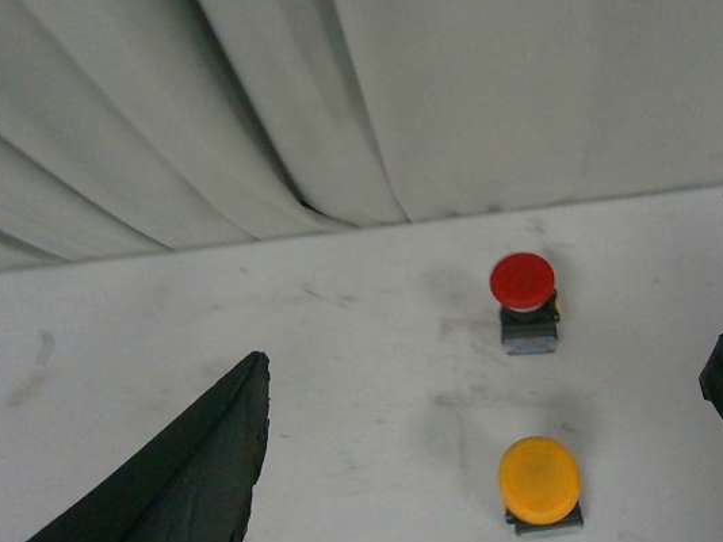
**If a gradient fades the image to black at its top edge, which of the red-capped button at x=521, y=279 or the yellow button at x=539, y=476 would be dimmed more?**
the red-capped button

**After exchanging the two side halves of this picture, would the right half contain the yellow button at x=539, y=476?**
no

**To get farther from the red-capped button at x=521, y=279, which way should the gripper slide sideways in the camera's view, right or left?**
left

